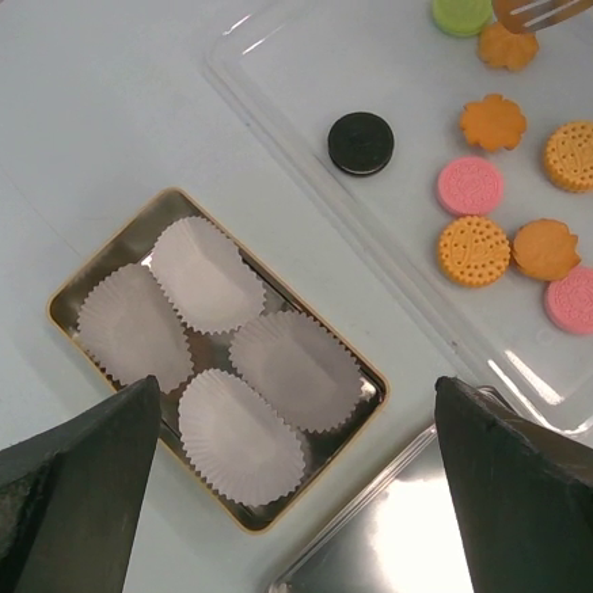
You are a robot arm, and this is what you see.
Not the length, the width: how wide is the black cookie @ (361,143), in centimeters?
It's about 4.6 cm across.
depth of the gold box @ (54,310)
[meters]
The gold box @ (54,310) sits about 0.324 m away.
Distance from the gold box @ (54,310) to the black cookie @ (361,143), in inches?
approx 9.1 in
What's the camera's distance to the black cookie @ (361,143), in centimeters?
It's about 37.1 cm away.
